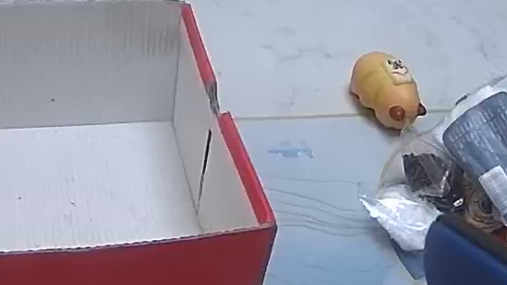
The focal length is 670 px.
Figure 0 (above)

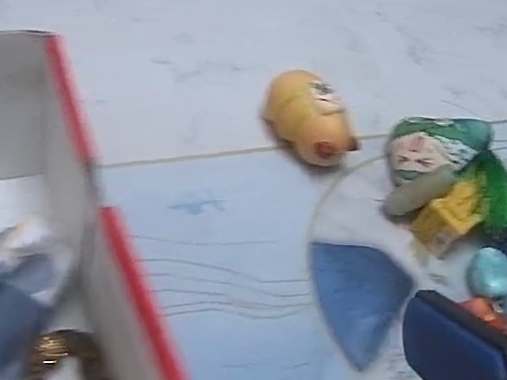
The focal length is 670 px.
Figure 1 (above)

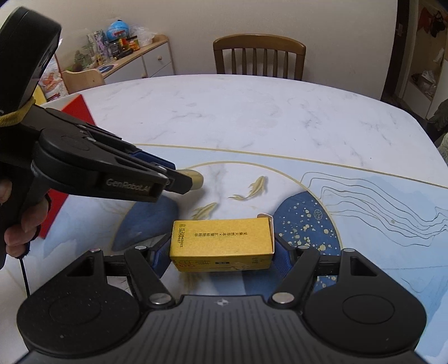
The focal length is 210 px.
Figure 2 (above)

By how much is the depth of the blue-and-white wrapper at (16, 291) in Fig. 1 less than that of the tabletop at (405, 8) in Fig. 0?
17 in
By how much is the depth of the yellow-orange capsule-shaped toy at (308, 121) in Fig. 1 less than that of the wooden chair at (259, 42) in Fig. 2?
15 in
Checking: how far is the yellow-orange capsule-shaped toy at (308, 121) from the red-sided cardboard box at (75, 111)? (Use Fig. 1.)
Approx. 7 in
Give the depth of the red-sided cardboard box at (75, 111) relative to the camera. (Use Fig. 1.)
Approx. 12 in
